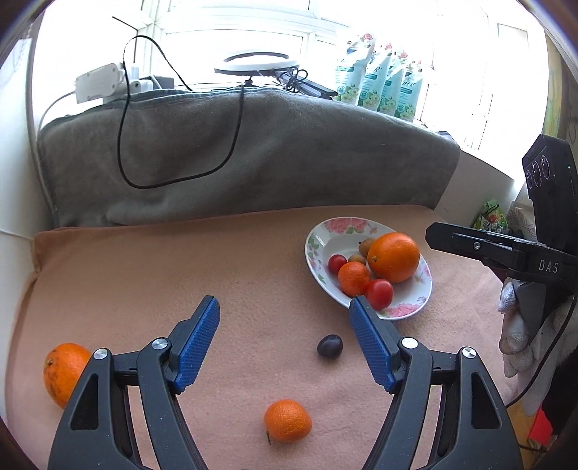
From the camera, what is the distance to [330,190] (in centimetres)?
35.3

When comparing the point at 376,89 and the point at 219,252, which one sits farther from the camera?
the point at 376,89

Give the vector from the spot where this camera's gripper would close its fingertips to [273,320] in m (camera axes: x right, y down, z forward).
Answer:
(-0.012, 0.048, 0.088)

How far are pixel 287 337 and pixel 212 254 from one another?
0.143m

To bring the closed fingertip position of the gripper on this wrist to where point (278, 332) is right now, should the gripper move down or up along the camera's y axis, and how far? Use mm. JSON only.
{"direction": "down", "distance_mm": 57}

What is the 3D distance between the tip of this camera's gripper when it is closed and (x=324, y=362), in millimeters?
106

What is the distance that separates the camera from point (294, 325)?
0.217 meters

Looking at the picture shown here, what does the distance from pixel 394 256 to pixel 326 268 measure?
0.276ft

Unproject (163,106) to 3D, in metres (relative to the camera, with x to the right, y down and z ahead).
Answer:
(-0.142, -0.157, 0.196)

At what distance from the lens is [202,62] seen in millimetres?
708

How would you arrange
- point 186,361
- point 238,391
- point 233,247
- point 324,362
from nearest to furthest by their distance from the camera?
point 186,361
point 238,391
point 324,362
point 233,247

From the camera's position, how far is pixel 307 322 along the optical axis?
221 mm

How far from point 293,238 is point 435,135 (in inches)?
14.55

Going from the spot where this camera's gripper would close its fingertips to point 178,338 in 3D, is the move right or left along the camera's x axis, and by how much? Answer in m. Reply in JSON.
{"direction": "left", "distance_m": 0.042}

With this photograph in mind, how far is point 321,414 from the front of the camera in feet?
0.474

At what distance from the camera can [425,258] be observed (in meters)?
0.323

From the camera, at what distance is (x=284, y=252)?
297 mm

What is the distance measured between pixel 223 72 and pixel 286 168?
1.231 feet

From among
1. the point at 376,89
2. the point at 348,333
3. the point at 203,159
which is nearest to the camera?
the point at 348,333

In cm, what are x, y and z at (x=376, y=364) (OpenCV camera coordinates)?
(3.5, 4.8, 7.0)

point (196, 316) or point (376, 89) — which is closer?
point (196, 316)

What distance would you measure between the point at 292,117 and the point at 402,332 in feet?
0.974

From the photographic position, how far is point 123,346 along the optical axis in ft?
0.529

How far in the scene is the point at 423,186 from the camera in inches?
16.39

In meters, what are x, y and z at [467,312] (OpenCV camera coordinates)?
(0.271, 0.107, 0.233)

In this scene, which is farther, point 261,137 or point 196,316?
point 261,137

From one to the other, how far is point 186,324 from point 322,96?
0.349m
